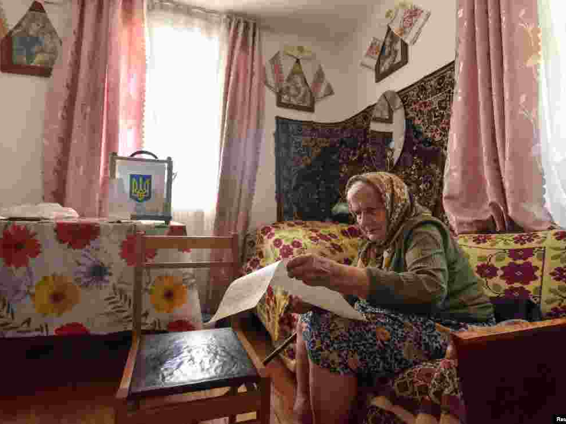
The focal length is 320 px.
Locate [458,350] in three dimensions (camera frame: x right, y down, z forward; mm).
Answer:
(337, 267, 610)

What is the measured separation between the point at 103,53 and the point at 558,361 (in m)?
2.77

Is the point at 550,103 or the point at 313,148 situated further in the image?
the point at 313,148

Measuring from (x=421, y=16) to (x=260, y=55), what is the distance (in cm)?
123

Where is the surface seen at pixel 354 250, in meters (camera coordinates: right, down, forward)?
(0.44, 0.24, 1.94)

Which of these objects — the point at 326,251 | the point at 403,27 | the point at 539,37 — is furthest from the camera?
the point at 403,27

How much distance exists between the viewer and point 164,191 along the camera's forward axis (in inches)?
67.3

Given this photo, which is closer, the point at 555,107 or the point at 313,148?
the point at 555,107

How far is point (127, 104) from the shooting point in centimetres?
226

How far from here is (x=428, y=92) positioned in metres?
1.91

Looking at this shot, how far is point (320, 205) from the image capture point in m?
2.80

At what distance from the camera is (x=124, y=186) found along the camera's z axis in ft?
5.36

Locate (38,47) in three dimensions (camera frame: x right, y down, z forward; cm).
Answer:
(-164, -110, 213)

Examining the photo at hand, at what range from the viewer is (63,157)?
213 cm

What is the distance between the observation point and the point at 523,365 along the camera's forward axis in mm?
690

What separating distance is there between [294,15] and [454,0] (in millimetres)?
1237

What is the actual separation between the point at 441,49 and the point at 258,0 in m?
1.40

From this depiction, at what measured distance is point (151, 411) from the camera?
0.72 m

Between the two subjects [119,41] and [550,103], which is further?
[119,41]

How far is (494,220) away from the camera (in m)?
1.39

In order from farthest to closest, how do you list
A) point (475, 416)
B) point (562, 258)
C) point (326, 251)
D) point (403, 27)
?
1. point (403, 27)
2. point (326, 251)
3. point (562, 258)
4. point (475, 416)

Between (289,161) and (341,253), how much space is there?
1.16m

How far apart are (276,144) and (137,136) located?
3.56ft
